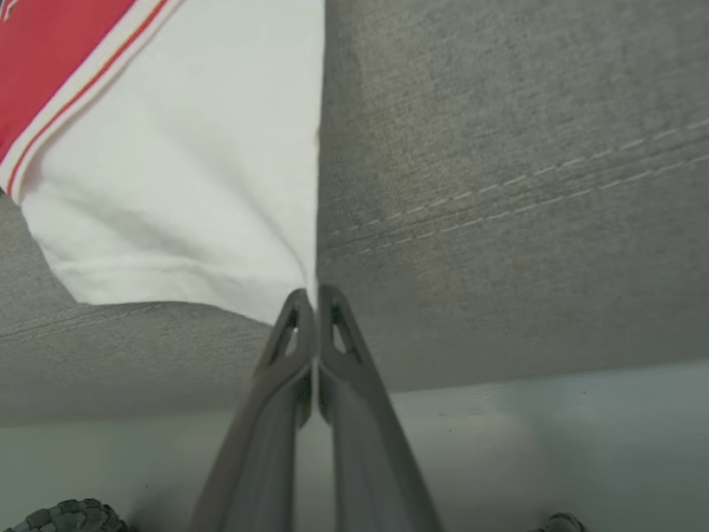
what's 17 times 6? 102
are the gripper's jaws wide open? no, they're closed together
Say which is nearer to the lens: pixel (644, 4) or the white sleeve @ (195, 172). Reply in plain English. Of pixel (644, 4) and the white sleeve @ (195, 172), the shallower in depth is pixel (644, 4).
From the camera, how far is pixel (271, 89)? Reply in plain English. Along the camera's viewing axis, pixel (271, 89) is 11.4 centimetres out.
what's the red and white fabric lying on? a grey stitched fabric surface
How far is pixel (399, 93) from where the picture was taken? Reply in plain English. The distance between the camera and pixel (399, 93) comes out to 11.3 centimetres.
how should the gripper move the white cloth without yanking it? Keep a firm pinch on the edge and lift it slowly so the fabric doesn't slip or stretch.
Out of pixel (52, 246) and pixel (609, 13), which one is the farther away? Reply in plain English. When pixel (52, 246) and pixel (609, 13) are compared by camera distance, the farther is pixel (52, 246).
